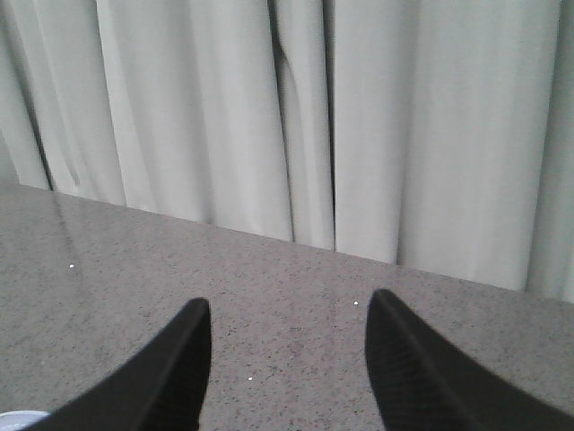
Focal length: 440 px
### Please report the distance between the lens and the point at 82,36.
75.2 cm.

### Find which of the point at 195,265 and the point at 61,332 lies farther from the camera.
The point at 195,265.

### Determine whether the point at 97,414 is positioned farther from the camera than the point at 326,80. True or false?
False.

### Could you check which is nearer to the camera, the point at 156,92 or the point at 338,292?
The point at 338,292.

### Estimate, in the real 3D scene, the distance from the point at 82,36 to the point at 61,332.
49.3 cm.

